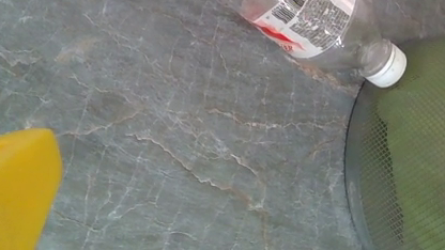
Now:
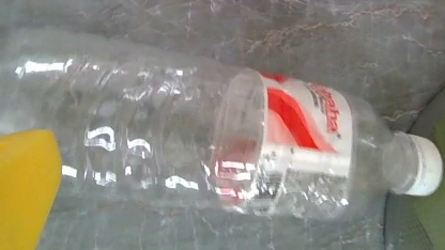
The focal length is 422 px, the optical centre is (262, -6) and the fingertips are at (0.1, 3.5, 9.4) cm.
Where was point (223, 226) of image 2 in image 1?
[233, 68]
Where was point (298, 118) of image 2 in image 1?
out of view
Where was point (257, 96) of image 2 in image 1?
out of view
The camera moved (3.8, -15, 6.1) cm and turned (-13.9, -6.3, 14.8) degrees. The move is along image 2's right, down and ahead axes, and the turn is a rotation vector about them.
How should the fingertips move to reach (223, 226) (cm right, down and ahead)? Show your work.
Same point in image 1: (233, 68)
Lens distortion: small
Without the rotation = (233, 68) rotated by (13.9, 6.3, -14.8) degrees = (286, -35)
Parallax in y = -35 - 226 = -261 px
Pixels from centre = -35 - (-6) = -29 px
Depth = (focal length · move down - pixels from centre · move ahead) / parallax = (422 · (-15) - (-29) · 6.1) / (-261) = (-6330 - (-176.9)) / (-261) = -6153.1 / (-261) = 23.6 cm
Right of the camera = (x - centre x) · depth / focal length = (223 - 262) · 23.6 / 422 = -2.2 cm
Down from the camera = (y - centre y) · depth / focal length = (226 - (-6)) · 23.6 / 422 = 13.0 cm
From the fingertips = (right, down, depth) - fingertips = (-2.2, 13.0, 23.6) - (0.1, 3.5, 9.4) = (-2.3, 9.5, 14.2) cm
Is that point where the fingertips would close? no
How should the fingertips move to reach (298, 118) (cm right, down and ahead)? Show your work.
Same point in image 1: out of view, so can't triangulate
Depth by eye ≈ 18.9 cm
Right of the camera = (x - centre x) · depth / focal length = (298 - 262) · 18.9 / 422 = 1.6 cm
Down from the camera = (y - centre y) · depth / focal length = (118 - (-6)) · 18.9 / 422 = 5.6 cm
From the fingertips = (right, down, depth) - fingertips = (1.6, 5.6, 18.9) - (0.1, 3.5, 9.4) = (1.5, 2.1, 9.5) cm
Is that point where the fingertips would close? no
